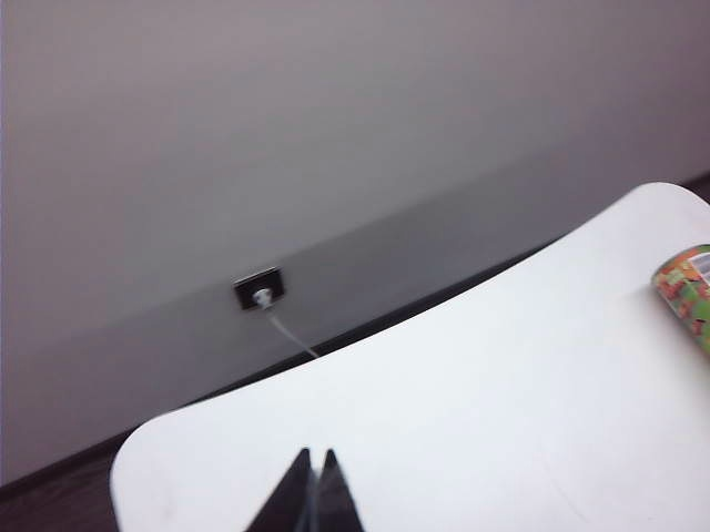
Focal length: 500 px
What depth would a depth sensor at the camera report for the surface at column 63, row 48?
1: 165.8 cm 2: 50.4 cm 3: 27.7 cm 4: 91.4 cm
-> 2
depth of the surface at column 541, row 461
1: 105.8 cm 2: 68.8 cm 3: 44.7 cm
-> 3
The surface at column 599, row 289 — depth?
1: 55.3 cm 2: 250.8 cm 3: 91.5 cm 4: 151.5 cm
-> 1
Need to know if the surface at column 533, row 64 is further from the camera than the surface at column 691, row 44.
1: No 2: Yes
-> 1
